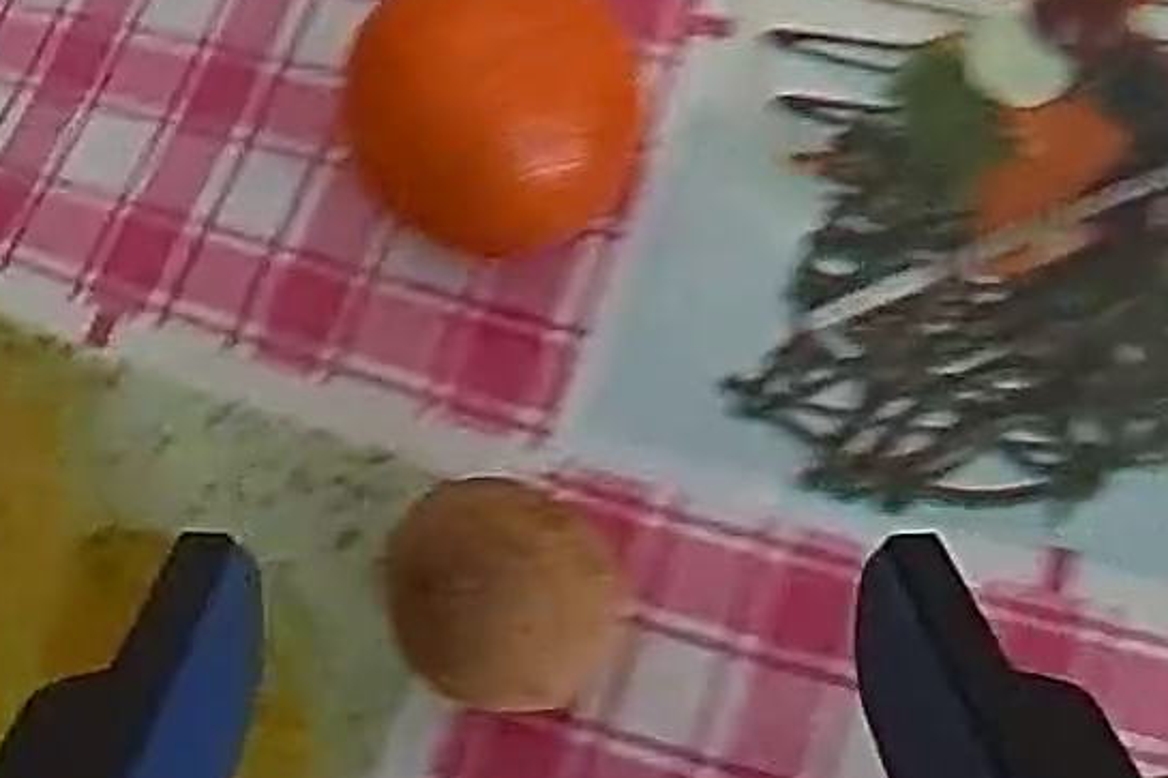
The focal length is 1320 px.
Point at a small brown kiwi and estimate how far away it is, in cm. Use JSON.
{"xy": [506, 594], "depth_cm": 12.4}
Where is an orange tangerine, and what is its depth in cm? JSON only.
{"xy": [491, 131], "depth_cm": 14.2}
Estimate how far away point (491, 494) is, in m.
0.131
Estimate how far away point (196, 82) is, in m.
0.181
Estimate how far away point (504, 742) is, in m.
0.137
